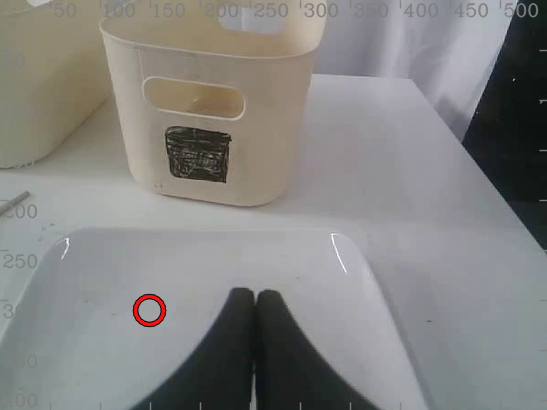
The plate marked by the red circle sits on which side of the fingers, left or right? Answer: left
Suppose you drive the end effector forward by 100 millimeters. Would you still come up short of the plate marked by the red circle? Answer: yes
